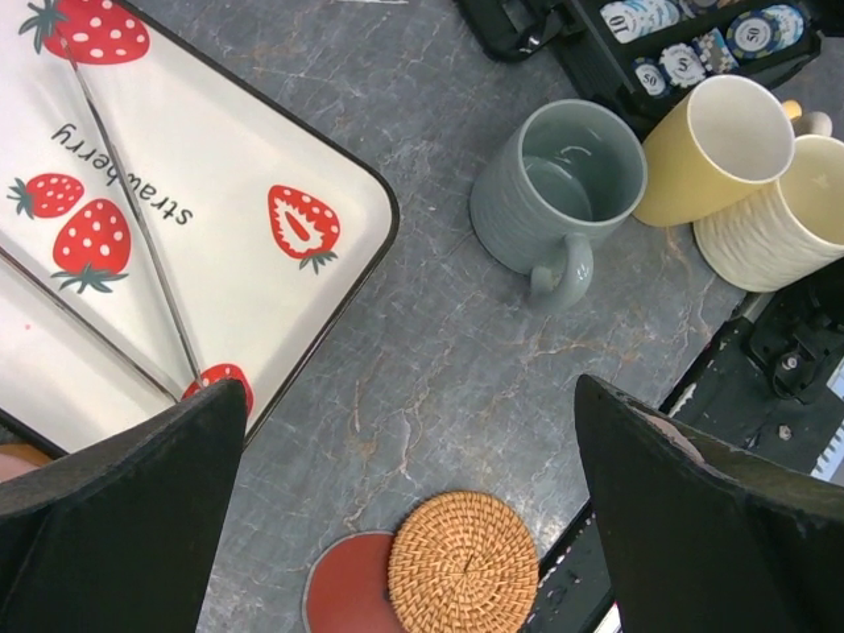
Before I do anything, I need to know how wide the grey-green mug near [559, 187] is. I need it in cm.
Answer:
12.3
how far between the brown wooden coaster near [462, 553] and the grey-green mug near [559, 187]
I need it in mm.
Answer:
271
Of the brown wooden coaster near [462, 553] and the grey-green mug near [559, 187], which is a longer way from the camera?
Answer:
grey-green mug
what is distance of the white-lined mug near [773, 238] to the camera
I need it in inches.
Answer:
15.9
